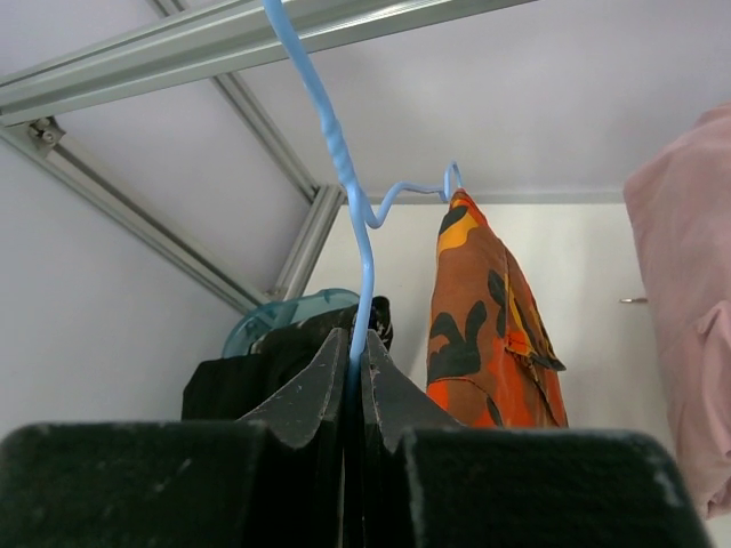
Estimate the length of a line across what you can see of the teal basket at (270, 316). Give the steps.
Actual size ≈ 20.8 cm
Opposite edges: (225, 343), (344, 288)
Size in the image = √((344 − 225)² + (343 − 288)²) = 131 px
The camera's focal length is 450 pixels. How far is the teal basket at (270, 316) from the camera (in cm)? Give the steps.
Depth = focal length × actual size ÷ size in the image = 450 × 20.8 ÷ 131 = 71.5 cm
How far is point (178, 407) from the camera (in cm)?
65.4
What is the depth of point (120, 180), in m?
0.520
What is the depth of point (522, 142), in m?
0.640
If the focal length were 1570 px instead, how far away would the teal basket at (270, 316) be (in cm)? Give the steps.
Depth = focal length × actual size ÷ size in the image = 1570 × 20.8 ÷ 131 = 249.3 cm
